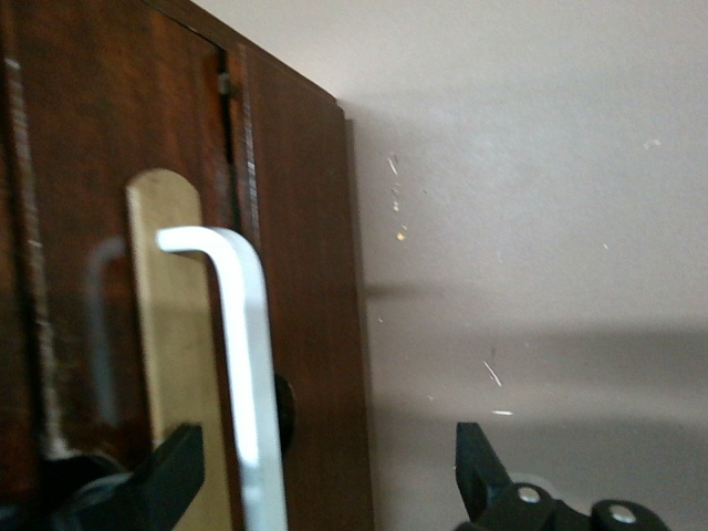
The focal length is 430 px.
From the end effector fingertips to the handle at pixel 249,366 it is 5cm.
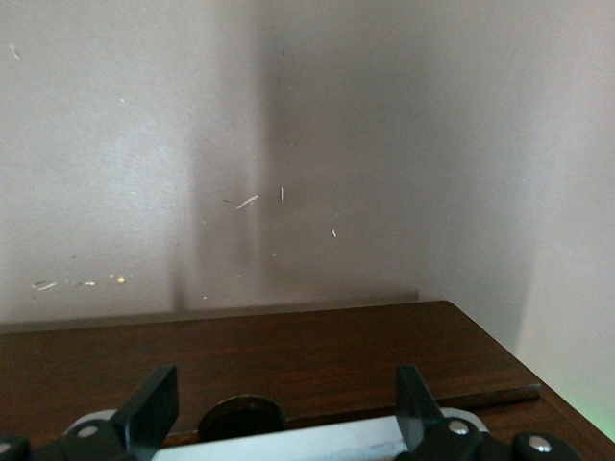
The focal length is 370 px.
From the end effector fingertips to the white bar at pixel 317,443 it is 4cm.
